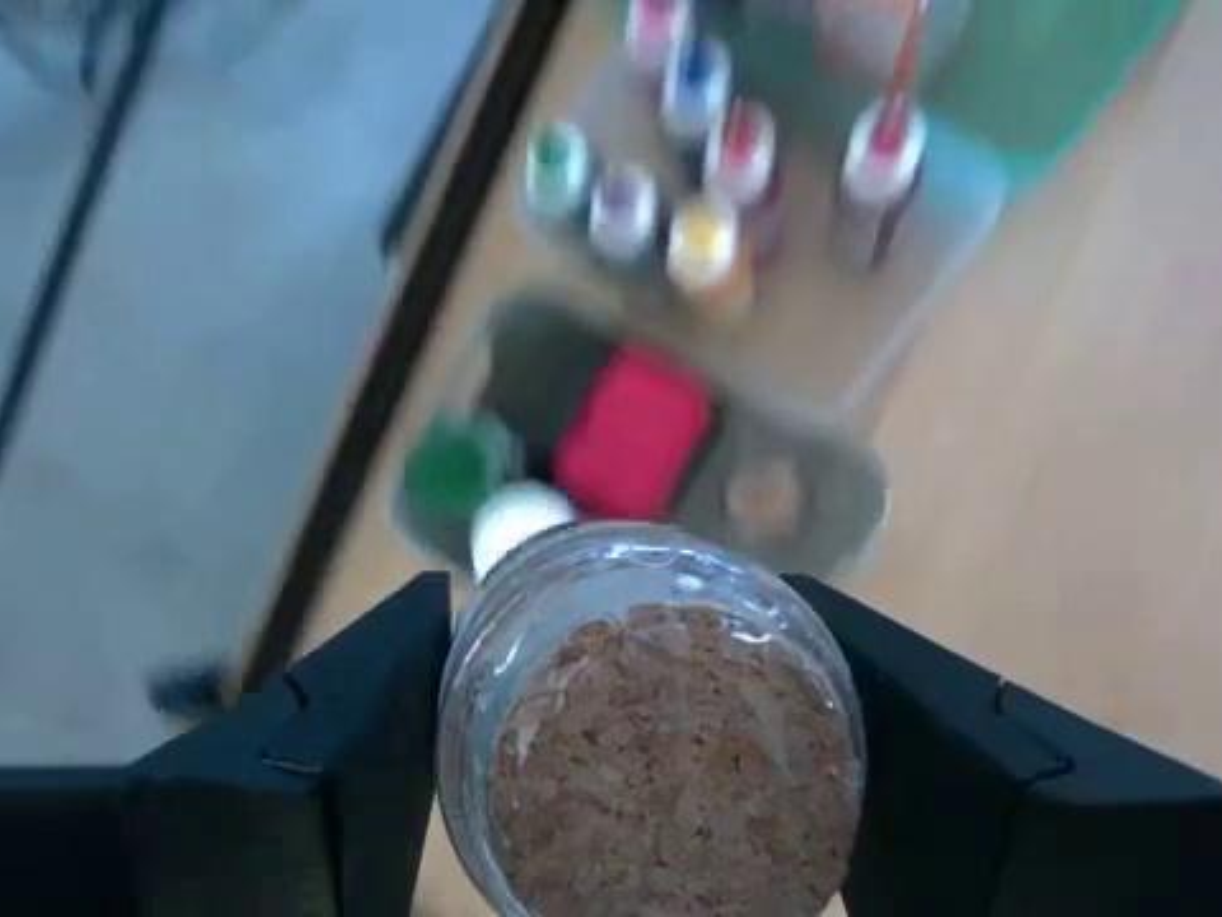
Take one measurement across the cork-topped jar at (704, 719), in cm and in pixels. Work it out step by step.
Real size ≈ 3.7 cm
Endpoints: (439, 719), (861, 719)
Size in pixels = 861 - 439 = 422 px
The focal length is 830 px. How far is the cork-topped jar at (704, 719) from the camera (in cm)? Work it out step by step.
Depth = focal length × real size / size in pixels = 830 × 3.7 / 422 = 7.3 cm
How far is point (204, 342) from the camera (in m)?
1.553
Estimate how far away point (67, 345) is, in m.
1.652
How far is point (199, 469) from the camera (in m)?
1.533
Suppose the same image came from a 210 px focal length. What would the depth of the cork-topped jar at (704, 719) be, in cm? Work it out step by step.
Depth = focal length × real size / size in pixels = 210 × 3.7 / 422 = 1.8 cm
